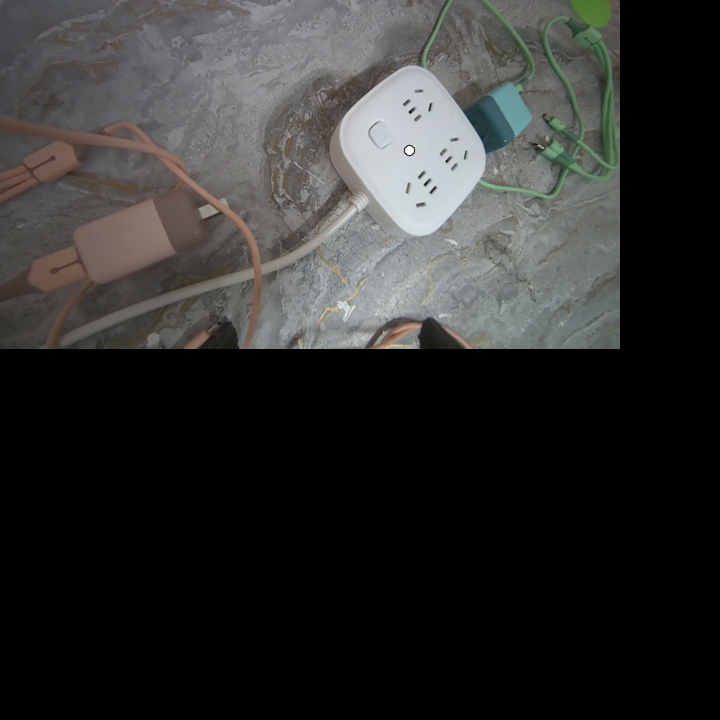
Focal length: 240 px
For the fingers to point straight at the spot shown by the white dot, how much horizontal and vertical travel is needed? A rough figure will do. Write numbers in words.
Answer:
Right: fifty-seven millimetres, up: forty-two millimetres.
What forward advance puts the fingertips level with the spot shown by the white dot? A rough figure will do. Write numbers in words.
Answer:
Ninety-five millimetres.
